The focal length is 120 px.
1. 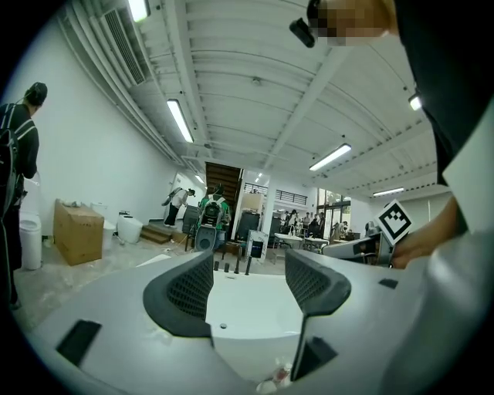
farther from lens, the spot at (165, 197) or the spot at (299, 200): the spot at (299, 200)
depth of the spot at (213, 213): 6.2 ft
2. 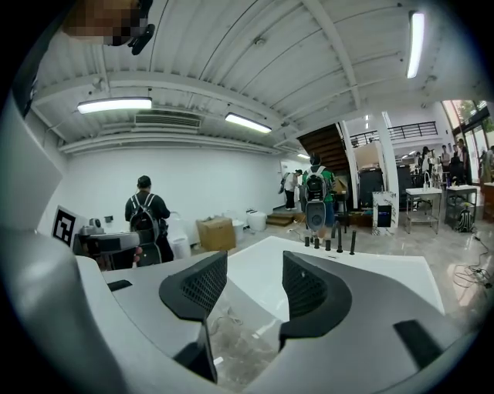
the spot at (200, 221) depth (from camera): 8.3 ft
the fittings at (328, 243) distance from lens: 2.8 ft
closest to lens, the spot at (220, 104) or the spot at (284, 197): the spot at (220, 104)
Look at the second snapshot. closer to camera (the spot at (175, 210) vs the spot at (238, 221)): the spot at (175, 210)
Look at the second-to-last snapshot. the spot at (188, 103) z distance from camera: 5.6 ft
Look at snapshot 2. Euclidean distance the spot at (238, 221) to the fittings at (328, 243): 7.7 ft
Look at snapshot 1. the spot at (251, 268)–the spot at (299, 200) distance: 12.6 ft
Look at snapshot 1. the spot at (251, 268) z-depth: 7.9 ft
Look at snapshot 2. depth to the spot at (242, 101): 5.6 ft
